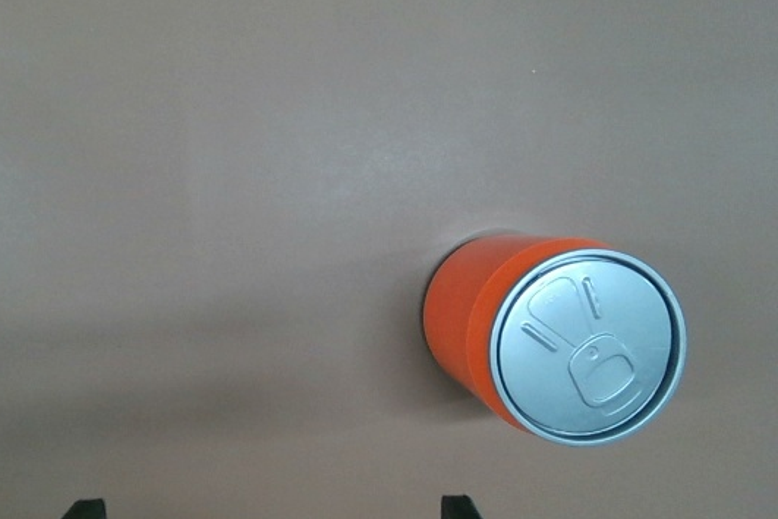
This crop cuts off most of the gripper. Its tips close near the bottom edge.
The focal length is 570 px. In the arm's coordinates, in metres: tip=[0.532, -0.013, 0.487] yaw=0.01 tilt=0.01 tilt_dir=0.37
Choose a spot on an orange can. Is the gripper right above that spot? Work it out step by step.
Orange can: at (553, 340)
Where the gripper would land: (296, 302)
Error right in the image ≈ 0.210 m
Error up in the image ≈ -0.011 m
Image right, in the arm's axes = (cos(yaw), sin(yaw)) = (cos(0.01), sin(0.01)) = (1.000, 0.010)
Image up, in the arm's axes = (-sin(yaw), cos(yaw)) = (-0.010, 1.000)
Move = error right × image right + error up × image up = 0.210 × (1.000, 0.010) + (-0.011) × (-0.010, 1.000) = (0.210, -0.009) m
New position = tip + move = (0.532, -0.013) + (0.210, -0.009) = (0.742, -0.022) m
Distance to move = √(0.210² + (-0.009)²) = 0.210 m
Lined up (within 0.02 m)? 0.210 ≥ 0.02, so no
